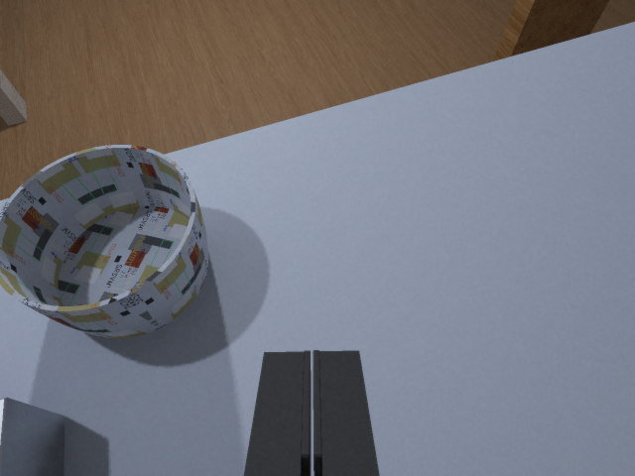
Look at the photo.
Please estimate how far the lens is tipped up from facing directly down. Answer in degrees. 31°
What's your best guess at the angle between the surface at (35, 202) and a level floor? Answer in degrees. 88°
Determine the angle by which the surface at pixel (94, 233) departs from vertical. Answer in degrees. 90°
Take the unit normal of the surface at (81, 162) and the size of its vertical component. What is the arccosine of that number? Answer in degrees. 89°
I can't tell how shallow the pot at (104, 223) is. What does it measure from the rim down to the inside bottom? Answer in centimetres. 6.2 centimetres
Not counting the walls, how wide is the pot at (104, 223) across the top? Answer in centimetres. 11.9 centimetres
